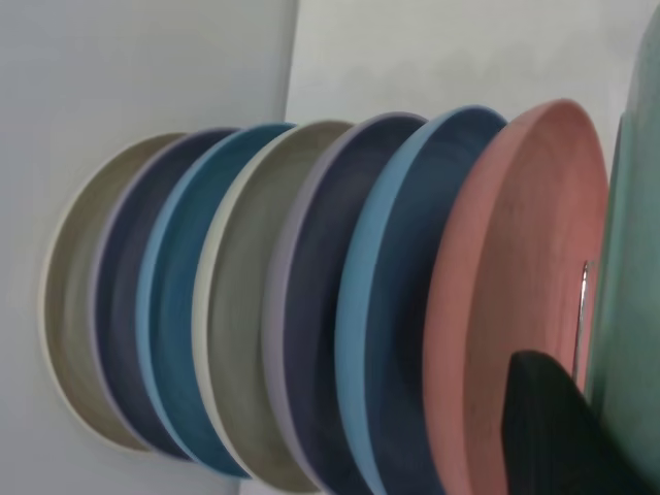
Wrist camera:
Q: camera to the spot at (106, 178) distance pls
Tell me briefly.
A: The distance from the camera to the spot at (106, 178) is 36.5 cm.
Q: camera to the spot at (432, 30) distance pls
Tell me briefly.
A: The distance from the camera to the spot at (432, 30) is 45.9 cm.
Q: camera to the spot at (79, 86) distance pls
Tell me briefly.
A: The distance from the camera to the spot at (79, 86) is 36.5 cm.
Q: camera to the spot at (2, 56) distance pls
Tell me briefly.
A: The distance from the camera to the spot at (2, 56) is 33.1 cm.
